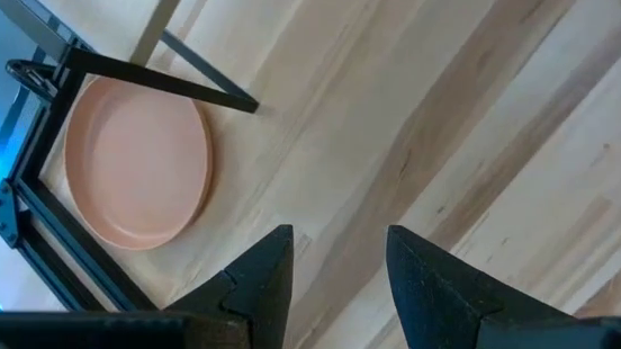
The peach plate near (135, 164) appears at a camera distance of 38.3 cm.
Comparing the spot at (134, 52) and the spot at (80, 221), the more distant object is the spot at (80, 221).
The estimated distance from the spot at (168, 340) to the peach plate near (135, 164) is 39.0 cm.
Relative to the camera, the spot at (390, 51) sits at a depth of 29.0 cm.
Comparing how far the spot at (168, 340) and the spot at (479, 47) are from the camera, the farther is the spot at (479, 47).
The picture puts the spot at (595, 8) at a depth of 24.2 cm.
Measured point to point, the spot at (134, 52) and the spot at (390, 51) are 18.8 cm apart.
